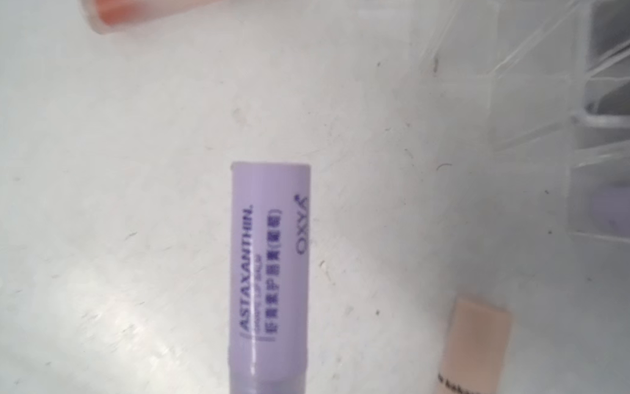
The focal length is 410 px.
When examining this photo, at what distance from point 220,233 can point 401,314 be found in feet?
0.26

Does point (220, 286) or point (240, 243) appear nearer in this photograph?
point (240, 243)

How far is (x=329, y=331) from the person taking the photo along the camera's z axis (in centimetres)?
16.8

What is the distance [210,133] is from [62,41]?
86 millimetres

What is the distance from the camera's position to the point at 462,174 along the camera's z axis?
0.542 ft

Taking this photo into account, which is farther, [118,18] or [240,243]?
[118,18]

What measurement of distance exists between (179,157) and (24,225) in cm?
8.6

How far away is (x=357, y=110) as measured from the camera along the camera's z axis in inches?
6.67

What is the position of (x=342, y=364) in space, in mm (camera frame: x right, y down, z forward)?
(10, 64, 168)

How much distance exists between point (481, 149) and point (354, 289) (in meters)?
0.07

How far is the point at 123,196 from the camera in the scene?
0.583ft

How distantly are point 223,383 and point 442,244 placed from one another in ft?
0.34

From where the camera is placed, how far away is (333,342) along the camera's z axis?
16.8 cm

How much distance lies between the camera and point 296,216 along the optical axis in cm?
7.4

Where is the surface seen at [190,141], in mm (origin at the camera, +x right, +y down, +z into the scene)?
(-56, -23, 176)

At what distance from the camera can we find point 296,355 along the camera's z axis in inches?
2.99

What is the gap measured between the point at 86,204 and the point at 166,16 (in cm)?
8.7

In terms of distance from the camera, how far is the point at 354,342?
0.549 ft

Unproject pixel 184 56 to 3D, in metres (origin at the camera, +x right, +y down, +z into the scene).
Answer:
(-0.059, -0.058, 0.177)

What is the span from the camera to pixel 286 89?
0.17 meters
